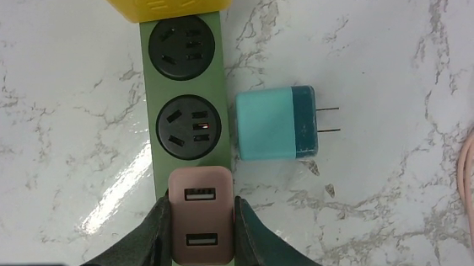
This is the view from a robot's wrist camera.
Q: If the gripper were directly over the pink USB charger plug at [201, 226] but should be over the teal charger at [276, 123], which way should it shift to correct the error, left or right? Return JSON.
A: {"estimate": "right"}
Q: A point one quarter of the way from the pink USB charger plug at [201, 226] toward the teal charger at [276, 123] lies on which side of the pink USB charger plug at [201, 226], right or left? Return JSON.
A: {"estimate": "right"}
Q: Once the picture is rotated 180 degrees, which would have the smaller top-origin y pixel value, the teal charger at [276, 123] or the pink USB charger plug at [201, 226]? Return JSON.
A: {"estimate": "the pink USB charger plug"}
